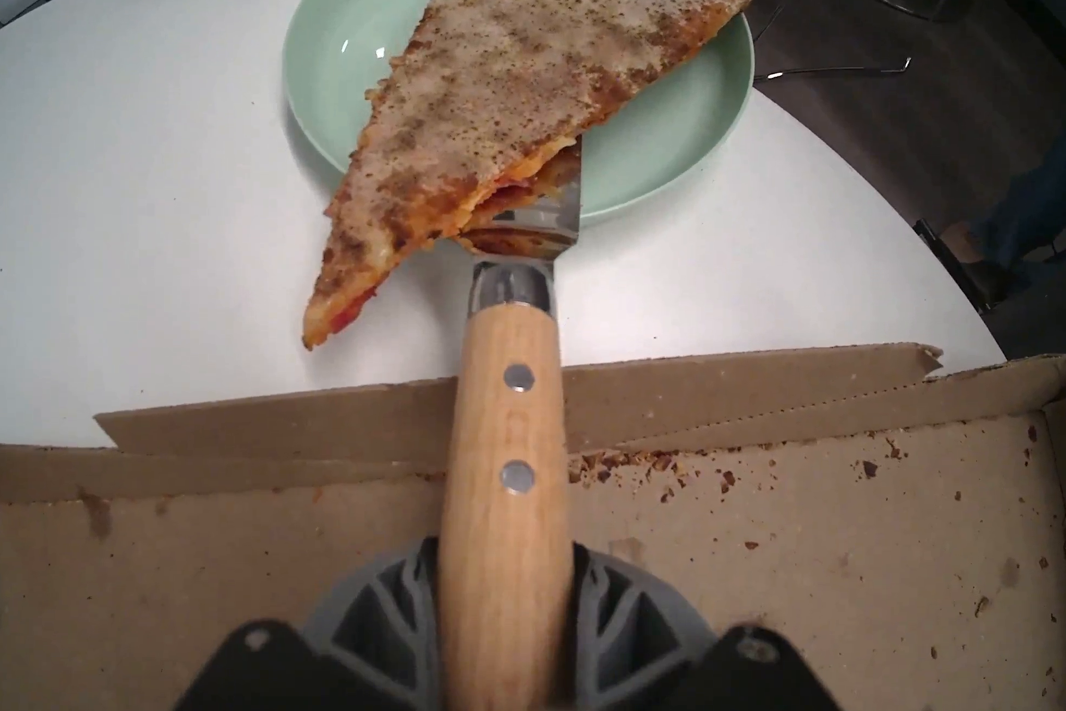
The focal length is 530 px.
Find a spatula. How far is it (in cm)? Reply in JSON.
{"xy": [506, 455], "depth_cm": 11.1}
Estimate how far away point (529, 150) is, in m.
0.151
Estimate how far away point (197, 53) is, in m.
0.221
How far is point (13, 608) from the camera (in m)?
0.158
